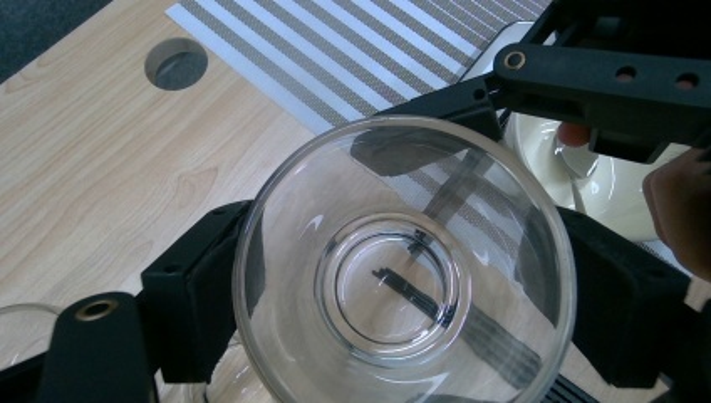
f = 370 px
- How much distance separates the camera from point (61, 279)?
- Approximately 24.1 centimeters
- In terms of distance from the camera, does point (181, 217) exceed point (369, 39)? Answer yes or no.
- No
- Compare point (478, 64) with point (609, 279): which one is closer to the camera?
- Point (609, 279)
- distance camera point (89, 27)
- Approximately 29.7 centimeters
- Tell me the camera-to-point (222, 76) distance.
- Approximately 28.9 centimeters
